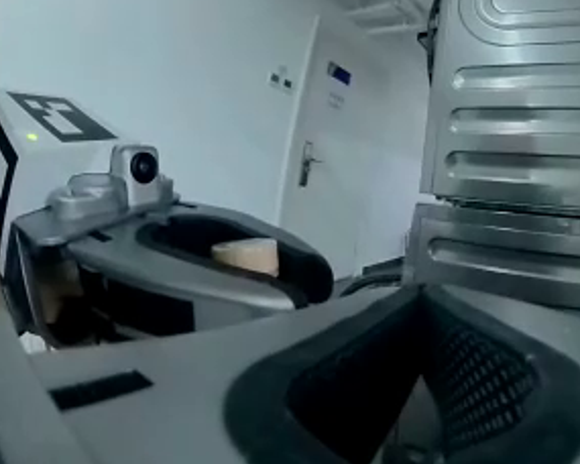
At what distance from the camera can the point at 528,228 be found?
430 millimetres

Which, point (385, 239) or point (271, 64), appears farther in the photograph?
point (385, 239)

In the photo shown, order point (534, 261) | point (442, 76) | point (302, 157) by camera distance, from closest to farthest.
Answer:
point (534, 261) < point (442, 76) < point (302, 157)

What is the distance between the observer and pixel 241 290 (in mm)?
124

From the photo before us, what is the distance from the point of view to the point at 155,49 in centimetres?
143.7

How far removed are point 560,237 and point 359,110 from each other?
2354 millimetres

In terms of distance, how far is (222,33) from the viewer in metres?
1.605

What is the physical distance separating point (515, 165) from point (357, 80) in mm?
2275

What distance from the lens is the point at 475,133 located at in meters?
0.482

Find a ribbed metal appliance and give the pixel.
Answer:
(544, 98)

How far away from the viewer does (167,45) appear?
4.794ft

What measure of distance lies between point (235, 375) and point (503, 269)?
554 mm

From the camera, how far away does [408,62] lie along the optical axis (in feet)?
9.028

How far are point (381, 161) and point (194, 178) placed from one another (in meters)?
1.757

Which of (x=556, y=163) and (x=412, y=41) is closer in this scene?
(x=556, y=163)

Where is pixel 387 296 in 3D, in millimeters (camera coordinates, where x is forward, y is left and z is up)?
(109, -33, -24)

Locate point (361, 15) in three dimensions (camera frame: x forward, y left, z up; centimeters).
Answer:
(208.9, -45.4, 174.5)

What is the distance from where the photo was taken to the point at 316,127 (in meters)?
2.234
